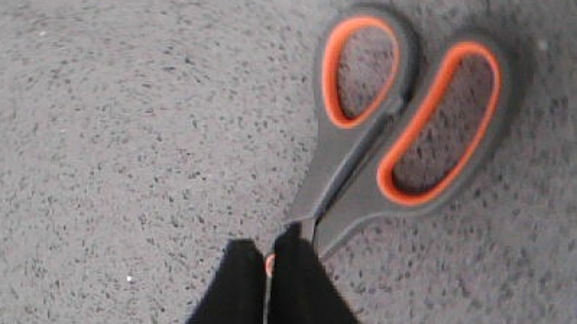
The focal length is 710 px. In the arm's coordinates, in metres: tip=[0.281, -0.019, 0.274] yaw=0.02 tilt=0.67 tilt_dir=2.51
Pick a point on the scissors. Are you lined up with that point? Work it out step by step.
Scissors: at (349, 187)
Where the gripper would land if lowered straight down: (492, 204)
Offset right in the image ≈ -0.051 m
Offset up in the image ≈ 0.002 m
Image right, in the arm's axes = (cos(yaw), sin(yaw)) = (cos(0.02), sin(0.02)) = (1.000, 0.020)
Image up, in the arm's axes = (-sin(yaw), cos(yaw)) = (-0.020, 1.000)
Move = offset right * image right + offset up * image up = -0.051 * (1.000, 0.020) + 0.002 * (-0.020, 1.000) = (-0.051, 0.001) m
Target = tip + move = (0.281, -0.019) + (-0.051, 0.001) = (0.230, -0.018) m
Length of the move = sqrt((-0.051)^2 + 0.001^2) = 0.051 m
Lined up (within 0.02 m)? 0.051 >= 0.02, so no
